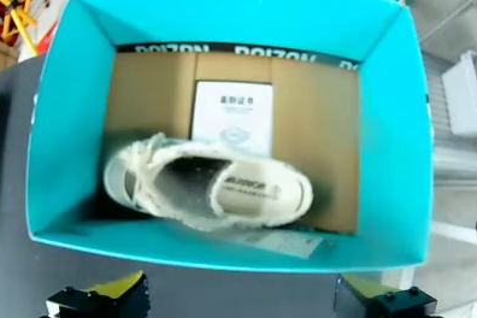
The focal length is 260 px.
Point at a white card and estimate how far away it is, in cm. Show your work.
Pixel: (231, 111)
Endpoints: (192, 115), (272, 120)
Span in the image = √((272 − 192)² + (120 − 115)²) = 80 px
True span ≈ 11.1 cm
Depth = focal length × true span ÷ span in the image = 260 × 11.1 ÷ 80 = 36.1 cm
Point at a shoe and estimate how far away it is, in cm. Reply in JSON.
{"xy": [193, 180], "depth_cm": 29.6}
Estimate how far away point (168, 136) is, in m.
0.34
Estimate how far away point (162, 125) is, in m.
0.34
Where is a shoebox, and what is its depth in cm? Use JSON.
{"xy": [127, 60], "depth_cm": 33.5}
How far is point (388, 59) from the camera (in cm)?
25.4
